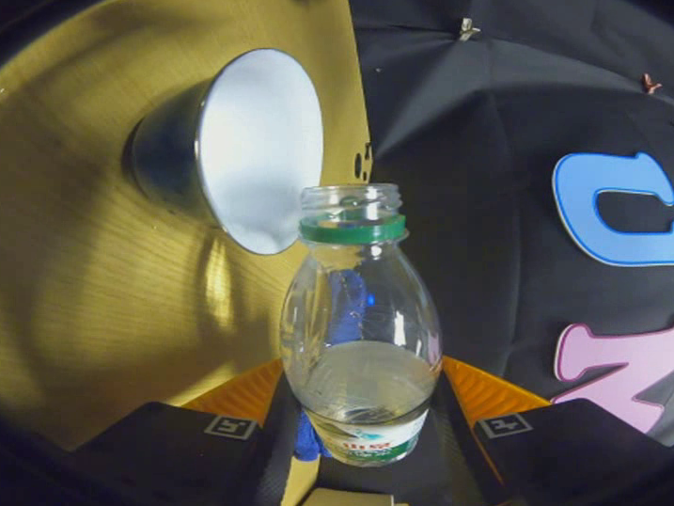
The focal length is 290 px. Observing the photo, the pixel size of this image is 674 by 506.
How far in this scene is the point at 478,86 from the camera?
0.439 m

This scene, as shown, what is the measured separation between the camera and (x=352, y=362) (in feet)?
0.301

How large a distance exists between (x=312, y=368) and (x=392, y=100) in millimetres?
654

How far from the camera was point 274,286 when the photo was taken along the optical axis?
207mm

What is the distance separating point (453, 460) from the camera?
6.3 centimetres

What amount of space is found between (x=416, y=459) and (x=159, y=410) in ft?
1.442

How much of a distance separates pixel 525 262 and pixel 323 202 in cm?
42.7

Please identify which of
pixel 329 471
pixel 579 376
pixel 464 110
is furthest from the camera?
pixel 464 110

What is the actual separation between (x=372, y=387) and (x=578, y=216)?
0.511 m

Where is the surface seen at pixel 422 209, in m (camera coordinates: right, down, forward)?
(0.165, -0.098, 0.533)

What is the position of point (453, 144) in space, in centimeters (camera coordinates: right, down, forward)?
(23.7, -26.0, 51.6)

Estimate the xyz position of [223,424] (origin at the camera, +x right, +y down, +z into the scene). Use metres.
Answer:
(-0.039, 0.061, 0.068)

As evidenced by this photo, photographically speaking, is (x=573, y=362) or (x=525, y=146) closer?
(x=573, y=362)

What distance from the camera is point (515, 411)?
7.0 cm

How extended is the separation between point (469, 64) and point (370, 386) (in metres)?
0.689

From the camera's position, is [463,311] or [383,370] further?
[463,311]

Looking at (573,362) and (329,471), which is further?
(329,471)

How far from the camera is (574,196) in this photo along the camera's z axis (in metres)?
0.370

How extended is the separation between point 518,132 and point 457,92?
0.165 m

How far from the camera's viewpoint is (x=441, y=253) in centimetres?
46.6

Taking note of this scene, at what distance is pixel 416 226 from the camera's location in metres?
0.523

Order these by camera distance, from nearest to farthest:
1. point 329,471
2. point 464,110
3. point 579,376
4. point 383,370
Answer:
point 383,370 < point 579,376 < point 329,471 < point 464,110

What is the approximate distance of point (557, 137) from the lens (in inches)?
14.85
